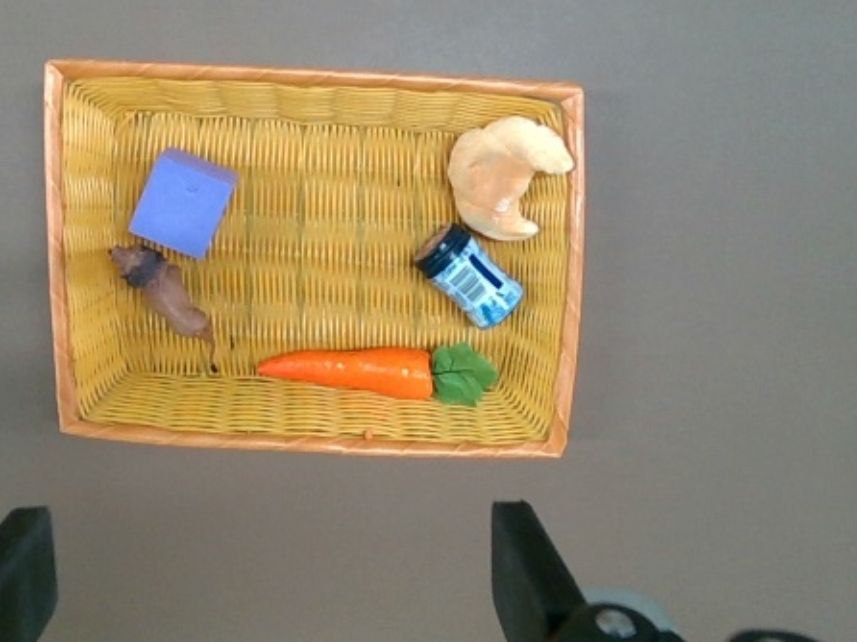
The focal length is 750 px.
what correction lines the end effector up with the purple cube? horizontal and vertical
(Unit: centimeters) Answer in a sentence. -> Jog 8.6 centimetres left and 5.2 centimetres up.
With respect to the gripper, is the blue-labelled can located on the left or on the right? Tell me briefly. -> The blue-labelled can? right.
How far forward until the jaws are level with the purple cube in centimeters? Answer in a sentence. -> The purple cube is 38.8 centimetres ahead.
how far do I still have to push forward to be even with the blue-labelled can
(Unit: centimeters) Answer in a sentence. -> I'd say 40.4 centimetres.
